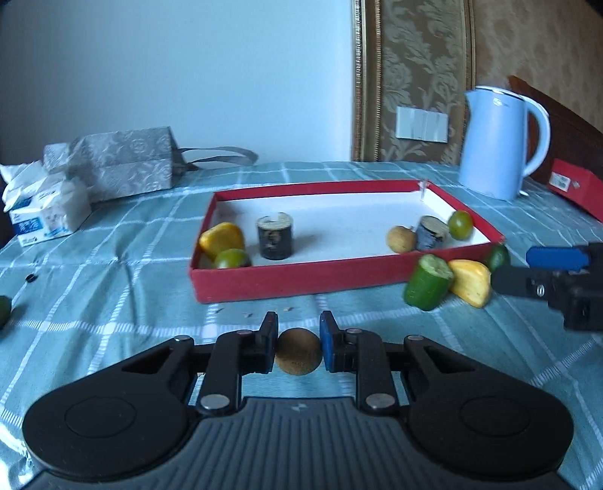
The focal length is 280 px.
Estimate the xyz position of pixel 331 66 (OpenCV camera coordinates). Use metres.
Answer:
(0.089, -0.504, 0.646)

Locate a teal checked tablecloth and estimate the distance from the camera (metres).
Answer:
(113,287), 0.235 metres

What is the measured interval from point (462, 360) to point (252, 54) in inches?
31.16

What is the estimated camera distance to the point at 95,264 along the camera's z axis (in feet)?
0.876

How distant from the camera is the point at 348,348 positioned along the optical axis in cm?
9.8

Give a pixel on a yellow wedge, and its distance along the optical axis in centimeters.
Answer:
[470,288], 21.1 centimeters

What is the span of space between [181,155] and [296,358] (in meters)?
0.548

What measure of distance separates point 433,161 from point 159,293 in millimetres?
807

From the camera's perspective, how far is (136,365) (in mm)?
73

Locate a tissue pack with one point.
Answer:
(45,207)

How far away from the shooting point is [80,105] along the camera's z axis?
569 mm

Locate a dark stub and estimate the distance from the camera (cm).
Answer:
(275, 236), 26.1 cm

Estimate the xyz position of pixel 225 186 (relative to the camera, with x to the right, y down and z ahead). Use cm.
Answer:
(-12.9, -11.4, 47.6)

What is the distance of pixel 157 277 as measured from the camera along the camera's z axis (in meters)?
0.254

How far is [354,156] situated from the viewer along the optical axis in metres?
0.705

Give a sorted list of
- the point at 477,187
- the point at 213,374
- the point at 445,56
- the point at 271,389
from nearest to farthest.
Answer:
the point at 213,374
the point at 271,389
the point at 477,187
the point at 445,56

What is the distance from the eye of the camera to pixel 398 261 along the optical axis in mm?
225

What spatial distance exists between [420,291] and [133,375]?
0.206 meters

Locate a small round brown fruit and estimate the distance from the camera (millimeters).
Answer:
[298,351], 119 millimeters

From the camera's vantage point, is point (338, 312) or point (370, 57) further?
point (370, 57)

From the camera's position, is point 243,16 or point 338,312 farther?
point 243,16

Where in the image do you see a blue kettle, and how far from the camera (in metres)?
(498, 143), 0.435 metres

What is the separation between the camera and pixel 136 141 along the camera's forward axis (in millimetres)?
419
